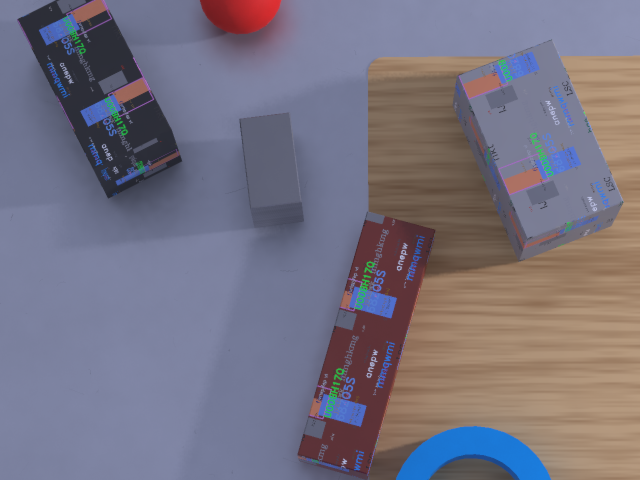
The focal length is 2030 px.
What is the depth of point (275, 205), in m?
1.422
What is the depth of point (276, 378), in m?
1.454
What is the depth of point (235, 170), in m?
1.489
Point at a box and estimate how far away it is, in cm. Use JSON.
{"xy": [366, 345], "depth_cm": 141.8}
